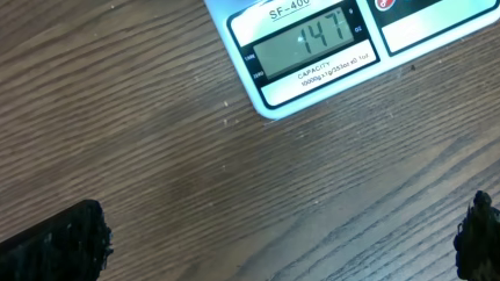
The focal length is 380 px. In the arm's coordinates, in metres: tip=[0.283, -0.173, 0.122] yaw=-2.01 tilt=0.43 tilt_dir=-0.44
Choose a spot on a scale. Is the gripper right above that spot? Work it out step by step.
Scale: at (406, 19)
Spot straight below the gripper: (290, 140)
Offset right in the image ≈ 0.063 m
Offset up in the image ≈ 0.070 m
Image right, in the arm's axes = (cos(yaw), sin(yaw)) = (cos(-2.01), sin(-2.01)) = (-0.425, -0.905)
Image up, in the arm's axes = (-sin(yaw), cos(yaw)) = (0.905, -0.425)
Move = offset right × image right + offset up × image up = 0.063 × (-0.425, -0.905) + 0.070 × (0.905, -0.425) = (0.037, -0.087) m
New position = tip + move = (0.283, -0.173) + (0.037, -0.087) = (0.320, -0.260) m
Length of the move = √(0.037² + (-0.087)²) = 0.095 m
Lined up (within 0.02 m)? 0.095 ≥ 0.02, so no
